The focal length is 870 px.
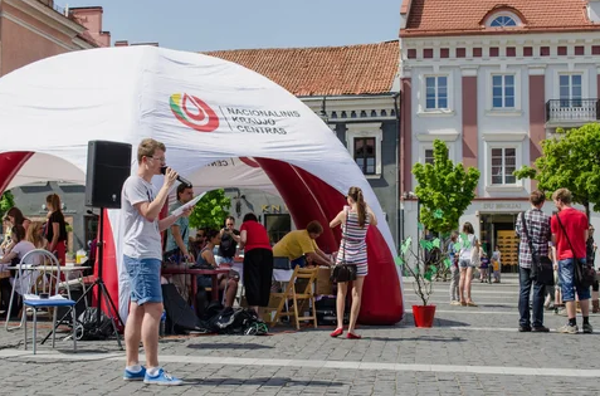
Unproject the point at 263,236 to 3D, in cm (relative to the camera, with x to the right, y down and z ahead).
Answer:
(-52, 56, 1243)

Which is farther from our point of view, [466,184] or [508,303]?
[466,184]

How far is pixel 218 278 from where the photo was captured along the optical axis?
12.6 m

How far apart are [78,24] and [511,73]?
2402 cm

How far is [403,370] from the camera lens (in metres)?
8.36

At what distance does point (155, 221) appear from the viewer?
7493mm

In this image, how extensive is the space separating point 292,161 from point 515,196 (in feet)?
92.1

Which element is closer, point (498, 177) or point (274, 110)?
point (274, 110)

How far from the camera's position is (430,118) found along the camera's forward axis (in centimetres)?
4036

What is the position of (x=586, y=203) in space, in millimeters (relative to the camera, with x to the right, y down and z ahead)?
(10844, 191, 33201)

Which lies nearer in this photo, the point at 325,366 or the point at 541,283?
the point at 325,366

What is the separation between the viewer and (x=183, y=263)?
478 inches

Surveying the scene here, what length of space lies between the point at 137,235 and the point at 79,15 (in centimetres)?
4889

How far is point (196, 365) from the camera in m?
8.51

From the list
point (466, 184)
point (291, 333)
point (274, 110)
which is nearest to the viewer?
point (291, 333)

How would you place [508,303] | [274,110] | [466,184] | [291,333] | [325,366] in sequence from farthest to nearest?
[466,184], [508,303], [274,110], [291,333], [325,366]

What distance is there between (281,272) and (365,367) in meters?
4.83

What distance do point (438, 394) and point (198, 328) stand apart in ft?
16.2

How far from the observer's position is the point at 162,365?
850 cm

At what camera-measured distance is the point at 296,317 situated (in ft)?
40.2

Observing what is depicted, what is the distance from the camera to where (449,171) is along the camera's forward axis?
1464 inches

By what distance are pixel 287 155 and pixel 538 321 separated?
432cm

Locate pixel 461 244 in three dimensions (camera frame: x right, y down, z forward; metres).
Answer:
(3.31, 0.96, 17.99)
